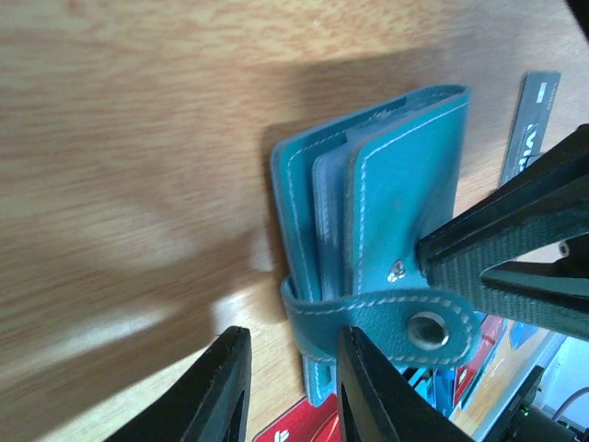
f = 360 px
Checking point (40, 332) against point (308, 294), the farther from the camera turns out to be point (308, 294).
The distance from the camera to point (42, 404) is 2.9 in.
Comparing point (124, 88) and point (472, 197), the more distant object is point (472, 197).
